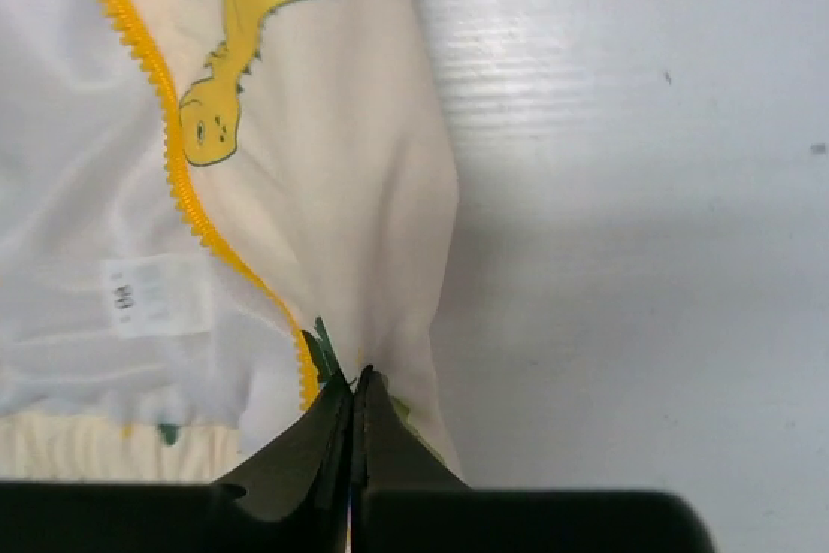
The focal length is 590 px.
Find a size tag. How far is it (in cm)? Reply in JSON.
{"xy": [154, 295], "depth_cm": 20.4}
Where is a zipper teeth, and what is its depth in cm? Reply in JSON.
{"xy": [129, 26], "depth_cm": 18.5}
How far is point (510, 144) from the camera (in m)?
0.198
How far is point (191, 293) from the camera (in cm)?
20.1
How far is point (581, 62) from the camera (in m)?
0.188
